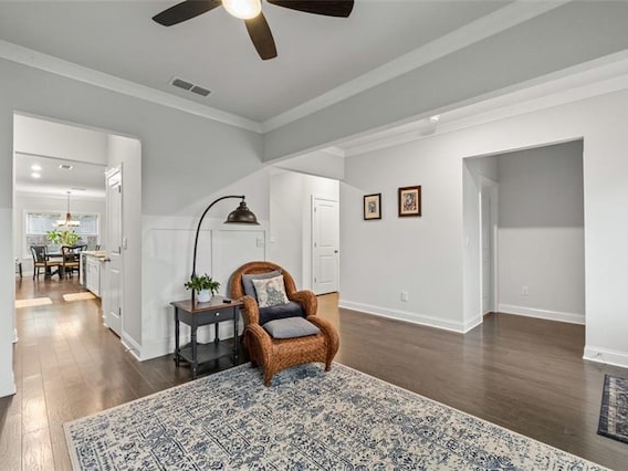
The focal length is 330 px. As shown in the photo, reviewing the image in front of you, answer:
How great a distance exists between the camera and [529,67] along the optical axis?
6.66 feet

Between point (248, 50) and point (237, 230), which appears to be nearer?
point (248, 50)

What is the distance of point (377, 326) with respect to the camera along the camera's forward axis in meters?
4.32

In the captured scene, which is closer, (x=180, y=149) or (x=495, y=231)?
(x=180, y=149)

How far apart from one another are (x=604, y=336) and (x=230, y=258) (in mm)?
3880

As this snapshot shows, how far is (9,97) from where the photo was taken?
8.19 feet

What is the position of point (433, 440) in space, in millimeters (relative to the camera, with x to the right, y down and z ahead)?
(717, 1225, 1941)

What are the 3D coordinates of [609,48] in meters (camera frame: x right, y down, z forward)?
(1.62, -1.03, 1.77)

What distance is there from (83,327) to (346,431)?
12.9ft

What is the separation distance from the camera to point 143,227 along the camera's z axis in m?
3.18

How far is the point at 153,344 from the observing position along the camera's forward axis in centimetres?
326

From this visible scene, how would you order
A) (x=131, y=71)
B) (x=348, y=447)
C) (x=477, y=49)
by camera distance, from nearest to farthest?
(x=348, y=447), (x=477, y=49), (x=131, y=71)

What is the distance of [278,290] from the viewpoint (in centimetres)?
338

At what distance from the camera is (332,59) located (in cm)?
265

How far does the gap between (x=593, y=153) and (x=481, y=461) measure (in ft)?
10.1

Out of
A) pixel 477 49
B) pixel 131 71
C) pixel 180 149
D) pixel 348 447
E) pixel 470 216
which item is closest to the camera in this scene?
pixel 348 447

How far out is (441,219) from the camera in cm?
424

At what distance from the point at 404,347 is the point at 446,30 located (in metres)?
2.94

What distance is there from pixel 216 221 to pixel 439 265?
2868 millimetres

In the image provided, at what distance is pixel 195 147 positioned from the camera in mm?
3540

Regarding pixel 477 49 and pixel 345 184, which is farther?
pixel 345 184

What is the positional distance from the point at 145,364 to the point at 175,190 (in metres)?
1.71

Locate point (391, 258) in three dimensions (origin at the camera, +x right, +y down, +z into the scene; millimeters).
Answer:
(1146, 332, 4777)
